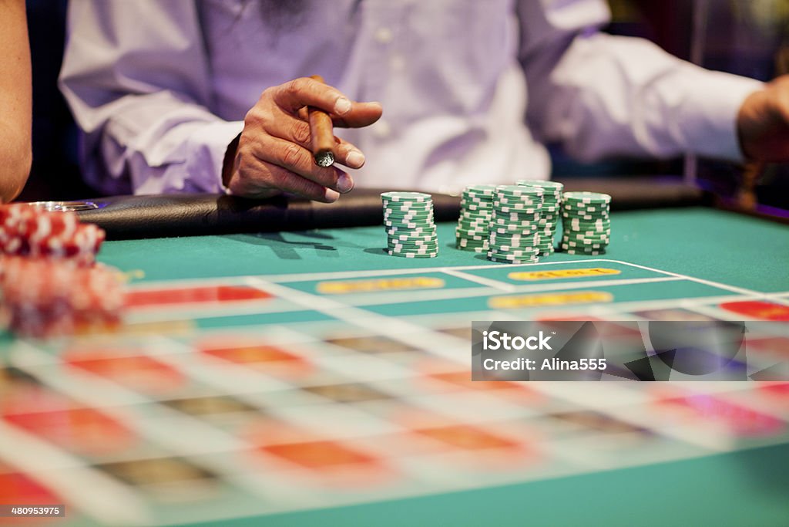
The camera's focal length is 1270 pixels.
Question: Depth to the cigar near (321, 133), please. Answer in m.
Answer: 1.039 m.

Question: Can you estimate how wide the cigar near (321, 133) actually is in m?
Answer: 0.019 m.

